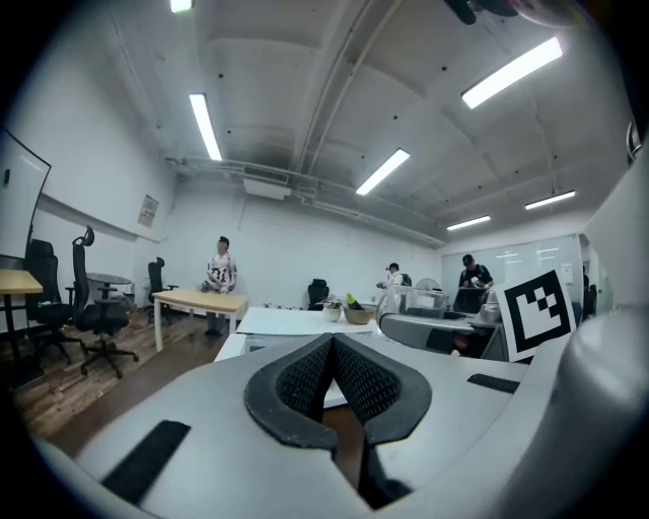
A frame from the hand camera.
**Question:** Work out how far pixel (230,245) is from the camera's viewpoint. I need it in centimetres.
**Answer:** 306.6 centimetres

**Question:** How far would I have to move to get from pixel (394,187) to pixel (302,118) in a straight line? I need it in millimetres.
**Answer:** 2798 millimetres

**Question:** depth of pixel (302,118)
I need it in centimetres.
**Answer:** 176.5 centimetres

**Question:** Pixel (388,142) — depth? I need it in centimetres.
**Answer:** 232.3 centimetres

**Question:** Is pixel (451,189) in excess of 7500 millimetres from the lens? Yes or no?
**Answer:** no

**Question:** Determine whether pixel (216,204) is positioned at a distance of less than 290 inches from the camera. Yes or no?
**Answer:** yes

